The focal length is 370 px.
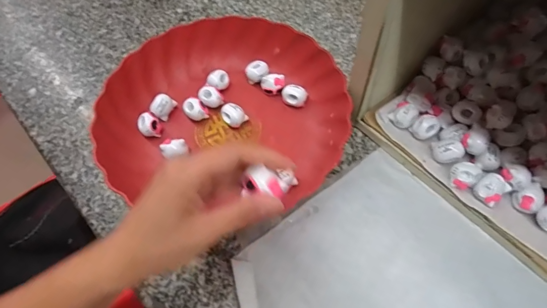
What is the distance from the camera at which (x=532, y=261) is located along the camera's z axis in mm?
306

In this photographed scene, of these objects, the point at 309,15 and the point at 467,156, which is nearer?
the point at 467,156

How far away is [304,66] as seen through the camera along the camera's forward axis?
0.410 meters

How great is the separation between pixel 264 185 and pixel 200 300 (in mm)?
138

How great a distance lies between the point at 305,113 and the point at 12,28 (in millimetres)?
426

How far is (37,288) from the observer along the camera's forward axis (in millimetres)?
240

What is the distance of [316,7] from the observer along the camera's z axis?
50.2 cm

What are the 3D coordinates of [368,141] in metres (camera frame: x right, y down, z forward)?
(0.098, -0.013, 0.386)

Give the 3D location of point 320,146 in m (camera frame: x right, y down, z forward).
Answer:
(0.047, -0.008, 0.371)

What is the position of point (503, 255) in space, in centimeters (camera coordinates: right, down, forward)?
(19.4, 8.5, 31.3)

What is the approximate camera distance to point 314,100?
1.333 ft

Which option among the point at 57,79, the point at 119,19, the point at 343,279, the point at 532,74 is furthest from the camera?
the point at 119,19

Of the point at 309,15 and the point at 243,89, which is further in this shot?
the point at 309,15

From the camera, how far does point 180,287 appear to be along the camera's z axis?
318 mm

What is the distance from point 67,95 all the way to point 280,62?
256 mm

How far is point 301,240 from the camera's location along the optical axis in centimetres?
33.0

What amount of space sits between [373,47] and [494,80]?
13.5 centimetres

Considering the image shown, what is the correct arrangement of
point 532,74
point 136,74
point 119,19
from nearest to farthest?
point 532,74 < point 136,74 < point 119,19

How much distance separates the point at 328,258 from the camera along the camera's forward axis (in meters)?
0.319

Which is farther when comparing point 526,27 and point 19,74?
point 19,74

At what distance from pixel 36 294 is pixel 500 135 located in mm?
388

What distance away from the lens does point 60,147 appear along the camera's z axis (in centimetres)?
40.0

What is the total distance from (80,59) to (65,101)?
6.8cm
